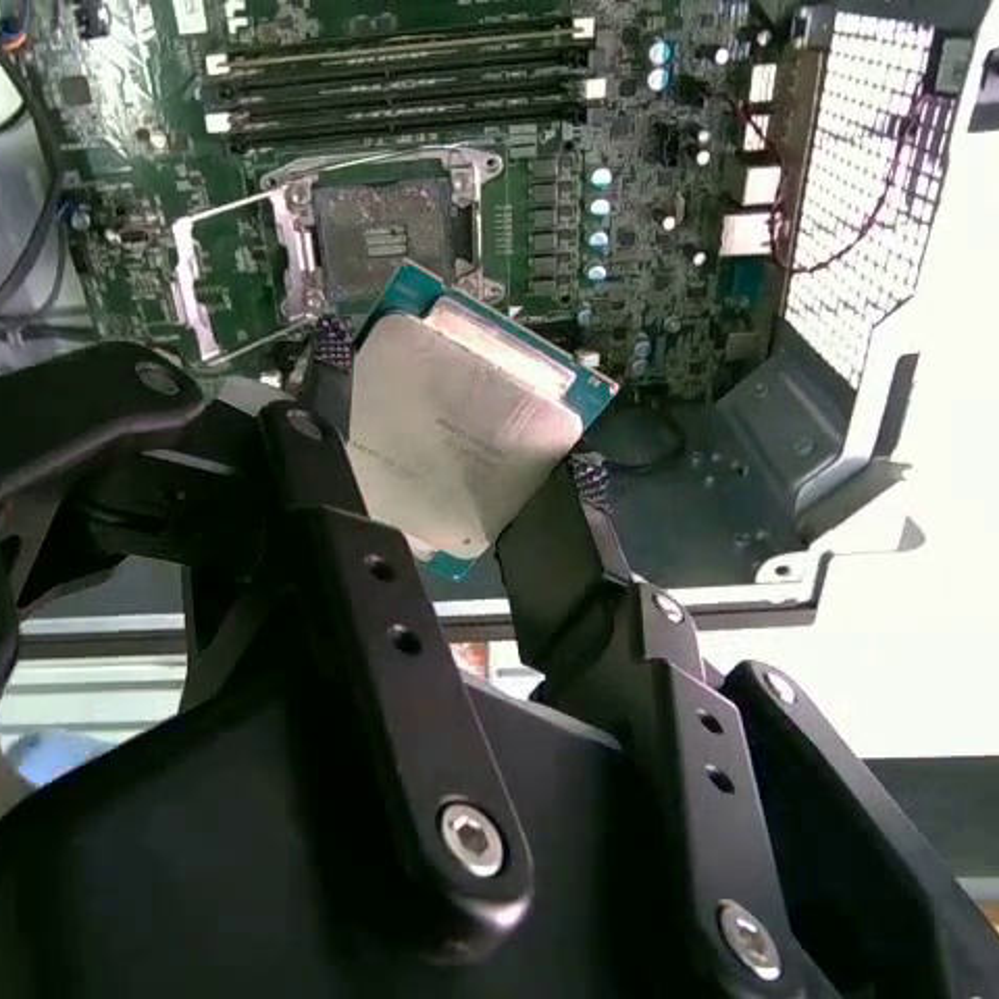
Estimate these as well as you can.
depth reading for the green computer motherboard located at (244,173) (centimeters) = 35.2
